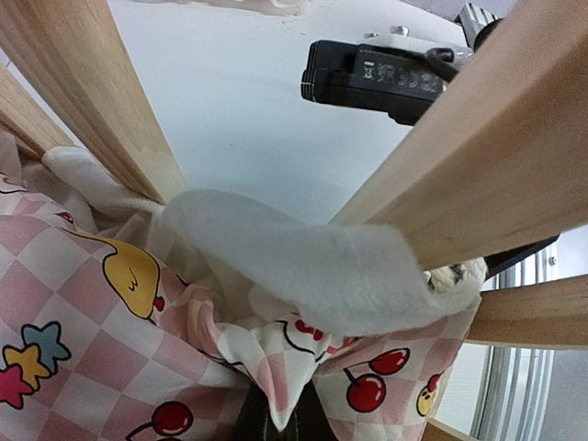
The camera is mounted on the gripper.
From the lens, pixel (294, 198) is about 0.295 m away.
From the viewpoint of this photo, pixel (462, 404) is 0.250 m away.
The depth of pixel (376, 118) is 0.335 m.
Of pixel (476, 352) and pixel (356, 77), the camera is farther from pixel (476, 352).
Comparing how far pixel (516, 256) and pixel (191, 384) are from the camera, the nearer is pixel (191, 384).
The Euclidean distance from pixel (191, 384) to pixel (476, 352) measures 0.314 m.
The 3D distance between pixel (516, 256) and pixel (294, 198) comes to 0.202 m.
